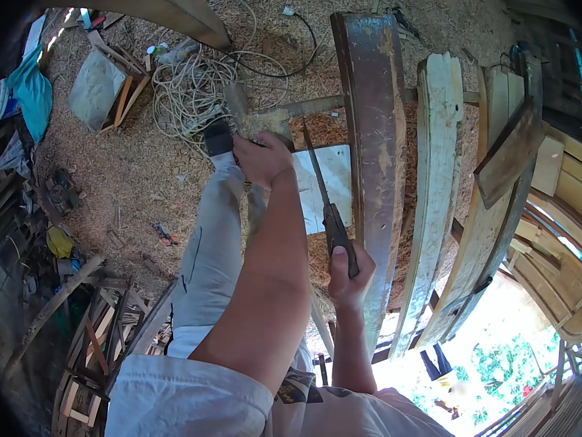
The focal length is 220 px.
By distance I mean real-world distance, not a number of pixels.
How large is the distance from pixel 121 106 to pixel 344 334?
114.6cm

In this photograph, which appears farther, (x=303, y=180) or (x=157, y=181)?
(x=157, y=181)

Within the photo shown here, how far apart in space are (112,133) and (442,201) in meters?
1.462

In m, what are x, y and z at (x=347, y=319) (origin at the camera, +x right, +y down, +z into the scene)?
(0.089, 0.162, 0.324)

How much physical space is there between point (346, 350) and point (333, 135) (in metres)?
0.801

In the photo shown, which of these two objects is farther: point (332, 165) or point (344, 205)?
point (344, 205)

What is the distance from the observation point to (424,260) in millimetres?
672

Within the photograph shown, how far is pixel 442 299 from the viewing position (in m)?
0.890

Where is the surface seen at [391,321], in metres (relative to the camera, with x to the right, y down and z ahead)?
(1.095, 1.137, 2.091)

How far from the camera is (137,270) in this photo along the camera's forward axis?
1403mm

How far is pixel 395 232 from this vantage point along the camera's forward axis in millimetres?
571

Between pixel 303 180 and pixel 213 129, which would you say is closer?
pixel 303 180

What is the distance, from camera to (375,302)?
76.0 cm

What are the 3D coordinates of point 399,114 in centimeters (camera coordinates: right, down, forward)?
(22.1, -21.8, 39.0)

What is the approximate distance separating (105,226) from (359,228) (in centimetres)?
153.8

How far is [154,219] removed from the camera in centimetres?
117.7

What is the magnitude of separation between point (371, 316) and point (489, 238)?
2.048 ft

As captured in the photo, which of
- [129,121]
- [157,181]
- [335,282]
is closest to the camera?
[335,282]

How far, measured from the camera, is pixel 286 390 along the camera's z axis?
0.676 ft

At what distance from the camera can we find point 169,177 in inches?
40.70

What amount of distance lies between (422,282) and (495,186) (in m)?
0.468

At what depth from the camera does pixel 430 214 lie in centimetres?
56.6

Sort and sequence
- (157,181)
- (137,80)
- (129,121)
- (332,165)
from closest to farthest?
(332,165) < (137,80) < (129,121) < (157,181)
